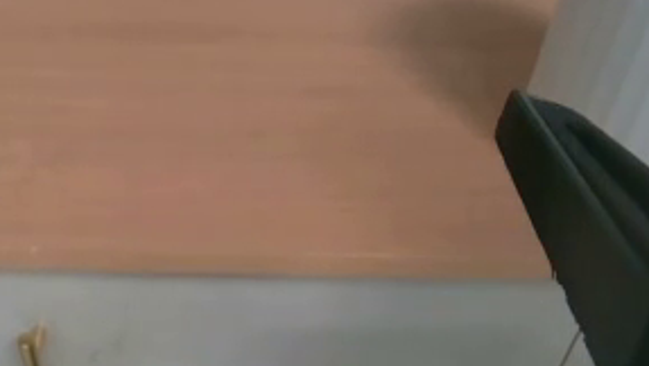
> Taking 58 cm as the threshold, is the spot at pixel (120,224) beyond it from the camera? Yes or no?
No
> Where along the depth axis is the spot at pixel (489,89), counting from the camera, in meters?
Roughly 0.571 m
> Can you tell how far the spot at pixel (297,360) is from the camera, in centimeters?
Roughly 50.6 cm
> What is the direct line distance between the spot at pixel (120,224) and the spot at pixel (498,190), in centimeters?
Roughly 23.1 cm
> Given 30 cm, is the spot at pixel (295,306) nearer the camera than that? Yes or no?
No
